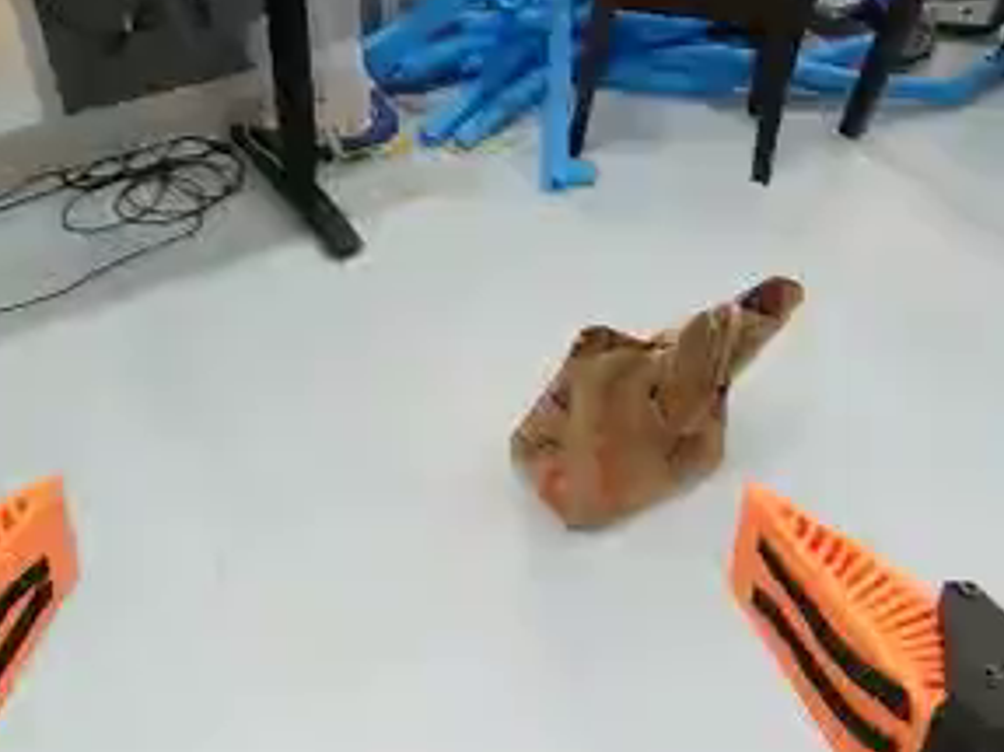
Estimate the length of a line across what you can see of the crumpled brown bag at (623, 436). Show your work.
Actual size ≈ 36.0 cm
Edges: (567, 522), (712, 304)
Size in pixels = sqrt((712 - 567)^2 + (522 - 304)^2) = 262 px
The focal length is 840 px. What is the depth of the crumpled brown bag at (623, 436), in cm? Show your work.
Distance = focal length * actual size / size in pixels = 840 * 36.0 / 262 = 115.4 cm
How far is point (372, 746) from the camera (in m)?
0.976
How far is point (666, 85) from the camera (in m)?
2.241
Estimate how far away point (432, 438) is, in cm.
132.6
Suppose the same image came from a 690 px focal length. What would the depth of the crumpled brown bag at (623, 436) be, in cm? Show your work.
Distance = focal length * actual size / size in pixels = 690 * 36.0 / 262 = 94.8 cm
